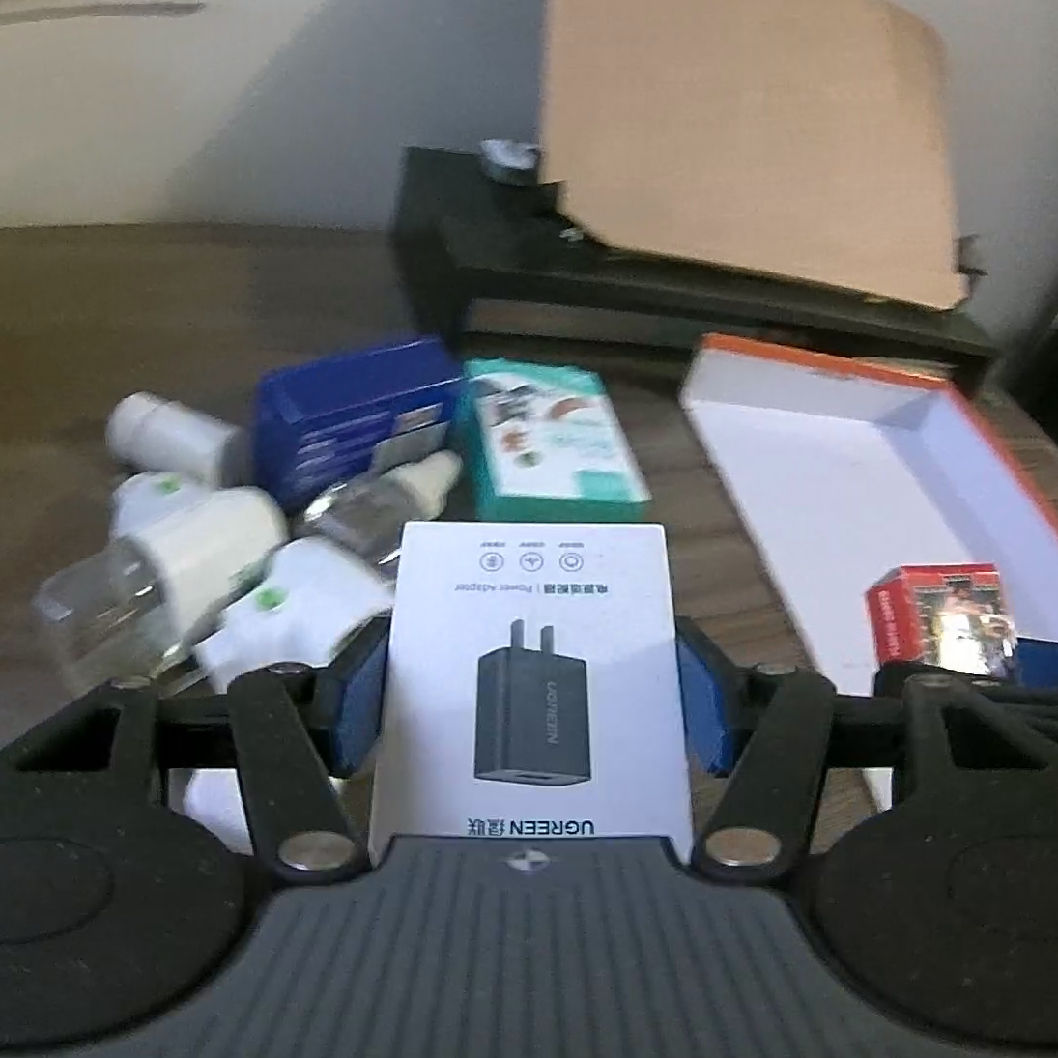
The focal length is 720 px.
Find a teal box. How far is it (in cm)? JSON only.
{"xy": [544, 444], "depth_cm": 32.9}
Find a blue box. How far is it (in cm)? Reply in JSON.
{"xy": [372, 410], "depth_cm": 28.4}
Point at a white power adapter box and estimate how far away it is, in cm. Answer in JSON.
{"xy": [533, 685], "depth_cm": 12.8}
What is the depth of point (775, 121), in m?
0.437
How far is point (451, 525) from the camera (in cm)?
15.3
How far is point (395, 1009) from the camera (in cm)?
4.1
